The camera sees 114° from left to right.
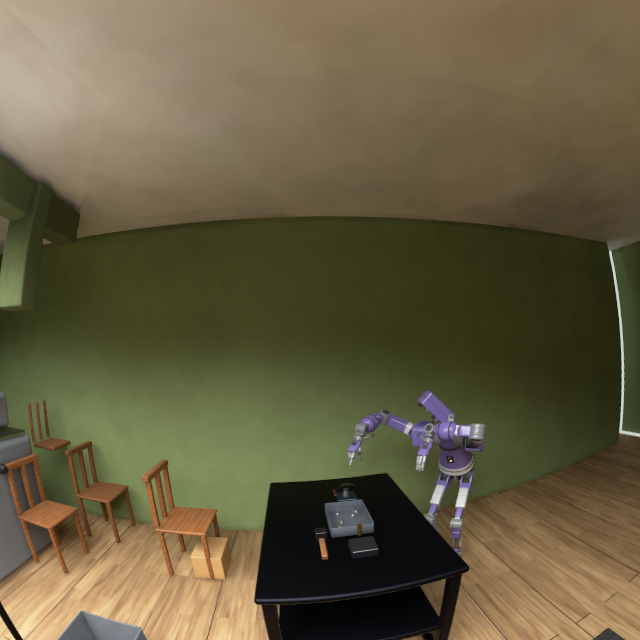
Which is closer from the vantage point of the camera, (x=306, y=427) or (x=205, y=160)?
(x=205, y=160)

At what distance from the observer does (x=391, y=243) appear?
2.996 meters

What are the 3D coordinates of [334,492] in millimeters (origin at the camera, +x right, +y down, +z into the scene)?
(90, 1066, 1789)

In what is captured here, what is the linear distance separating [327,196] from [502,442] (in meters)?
3.047

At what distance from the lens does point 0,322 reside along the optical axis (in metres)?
2.501

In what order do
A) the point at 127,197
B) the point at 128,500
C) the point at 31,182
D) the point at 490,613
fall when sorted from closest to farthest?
the point at 490,613 → the point at 31,182 → the point at 127,197 → the point at 128,500

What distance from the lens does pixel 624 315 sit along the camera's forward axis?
3522 millimetres

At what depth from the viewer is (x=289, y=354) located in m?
2.801

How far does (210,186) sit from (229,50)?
1301 millimetres

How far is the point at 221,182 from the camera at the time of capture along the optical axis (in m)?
2.178

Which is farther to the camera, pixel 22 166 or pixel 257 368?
pixel 257 368

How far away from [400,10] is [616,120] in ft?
5.212

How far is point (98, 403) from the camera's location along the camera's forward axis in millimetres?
2572

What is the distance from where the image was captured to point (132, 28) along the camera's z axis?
74.4 cm

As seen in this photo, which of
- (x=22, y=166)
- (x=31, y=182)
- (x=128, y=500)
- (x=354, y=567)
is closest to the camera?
(x=354, y=567)

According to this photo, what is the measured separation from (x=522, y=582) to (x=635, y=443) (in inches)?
136.92

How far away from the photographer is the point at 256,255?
2.864 meters

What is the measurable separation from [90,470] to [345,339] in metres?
2.981

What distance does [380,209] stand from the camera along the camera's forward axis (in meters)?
2.836

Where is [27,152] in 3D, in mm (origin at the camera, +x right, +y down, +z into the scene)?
(-1864, -1067, 1233)

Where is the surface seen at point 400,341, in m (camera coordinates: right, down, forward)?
(0.745, 0.199, 2.905)

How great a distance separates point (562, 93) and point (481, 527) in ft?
10.935

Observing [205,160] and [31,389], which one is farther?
[31,389]
